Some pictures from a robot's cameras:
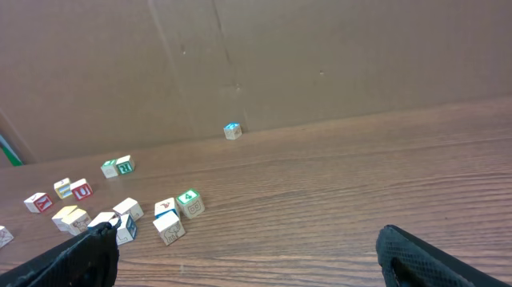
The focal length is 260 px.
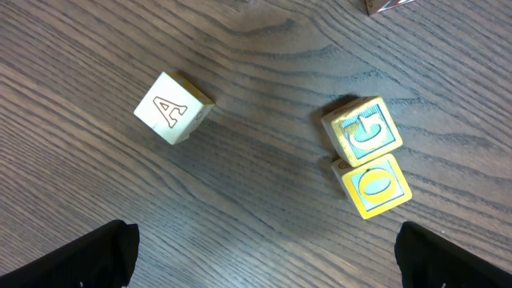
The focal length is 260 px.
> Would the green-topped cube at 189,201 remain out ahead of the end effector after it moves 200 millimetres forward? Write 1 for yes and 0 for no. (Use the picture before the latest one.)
1
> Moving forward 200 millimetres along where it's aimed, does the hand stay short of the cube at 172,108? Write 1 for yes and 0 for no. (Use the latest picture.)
0
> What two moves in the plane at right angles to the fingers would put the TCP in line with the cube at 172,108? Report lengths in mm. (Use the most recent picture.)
46 millimetres to the left / 26 millimetres up
